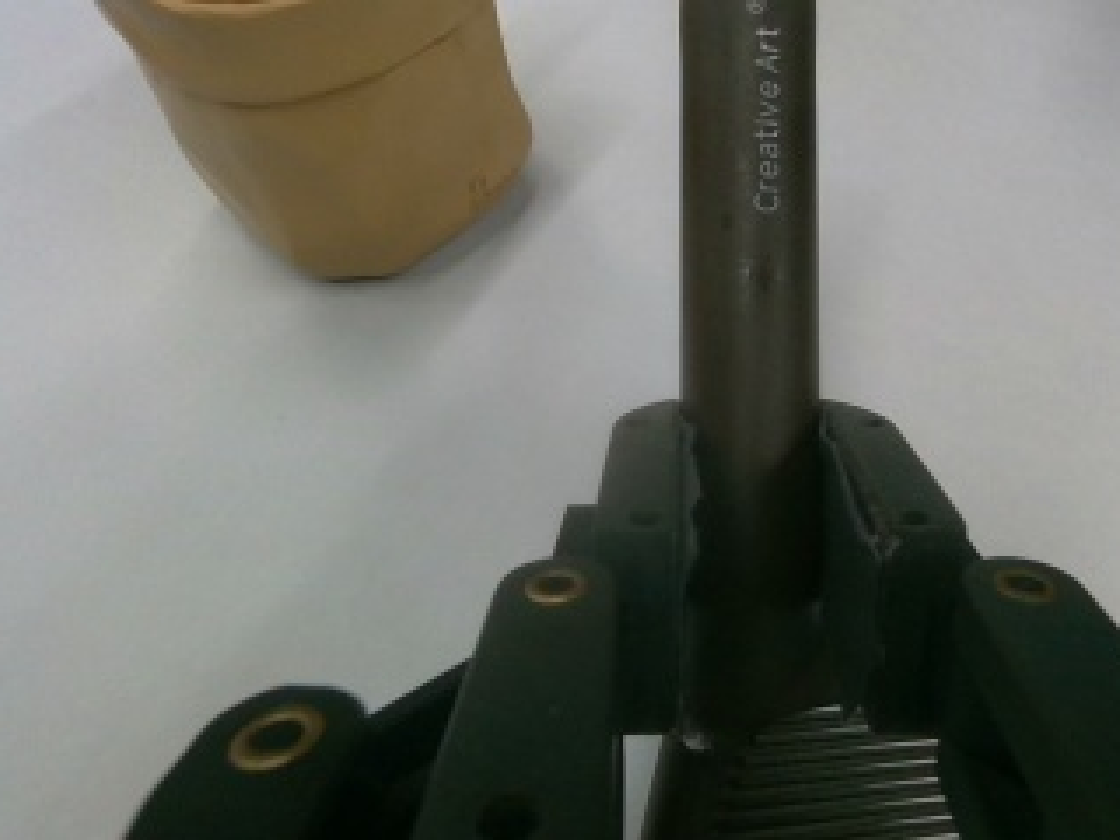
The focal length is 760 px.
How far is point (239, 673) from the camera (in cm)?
15.0
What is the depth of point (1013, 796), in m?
0.063
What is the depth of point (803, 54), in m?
0.084
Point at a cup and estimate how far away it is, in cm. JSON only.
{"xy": [327, 120], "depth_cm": 15.3}
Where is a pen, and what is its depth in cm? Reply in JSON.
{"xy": [750, 211], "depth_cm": 8.1}
